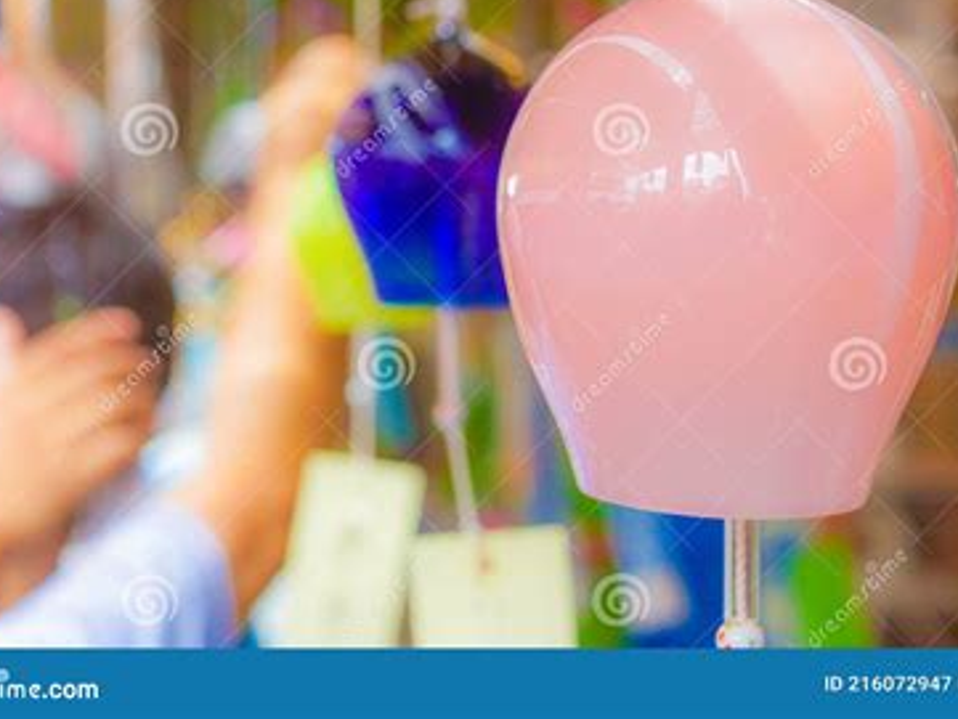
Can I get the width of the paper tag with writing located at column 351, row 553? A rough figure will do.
3 centimeters
